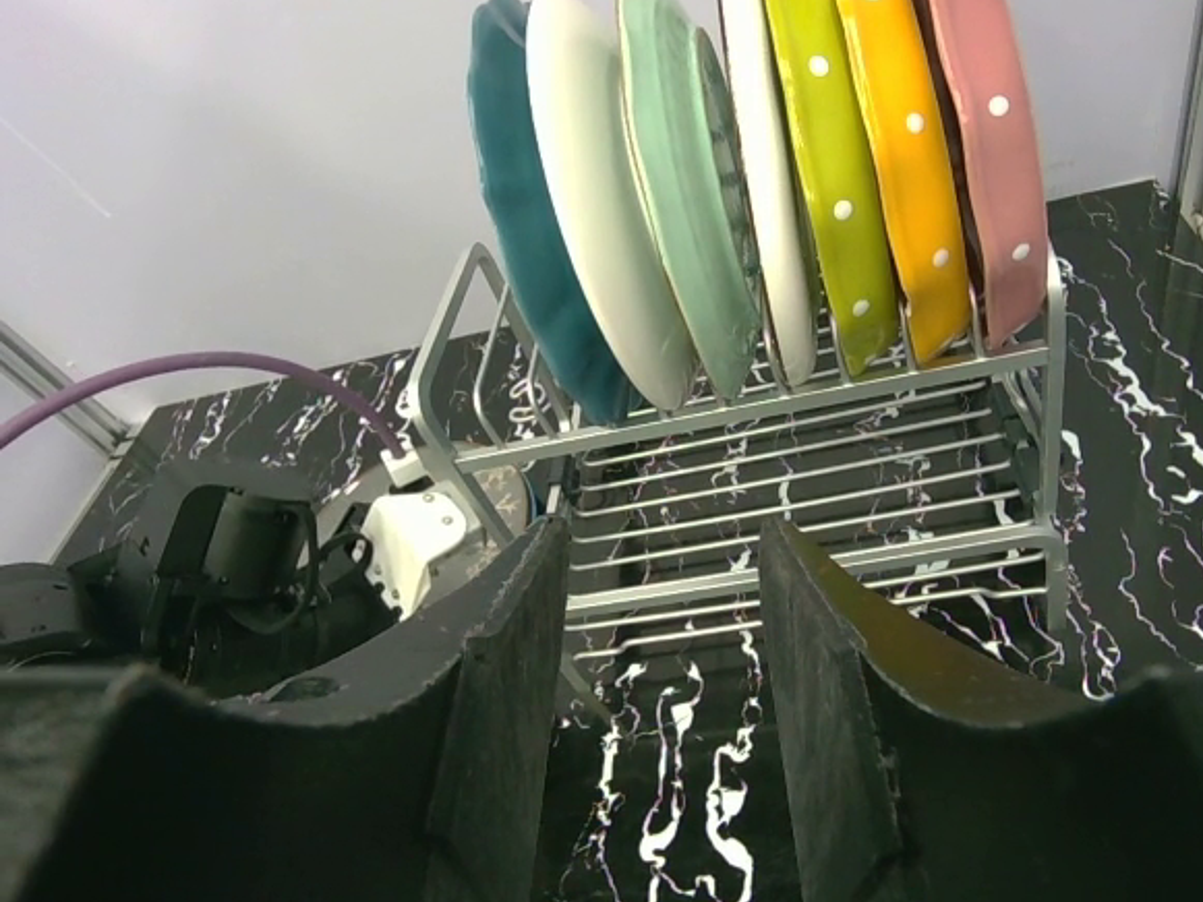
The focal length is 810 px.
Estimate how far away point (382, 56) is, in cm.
65.4
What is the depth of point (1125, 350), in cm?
58.9
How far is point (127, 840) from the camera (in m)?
0.035
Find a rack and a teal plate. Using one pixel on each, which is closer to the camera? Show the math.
Rack: at (918, 474), depth ≈ 57.0 cm
Teal plate: at (545, 288), depth ≈ 32.1 cm
Depths: 32.1 < 57.0
Closer to the camera: teal plate
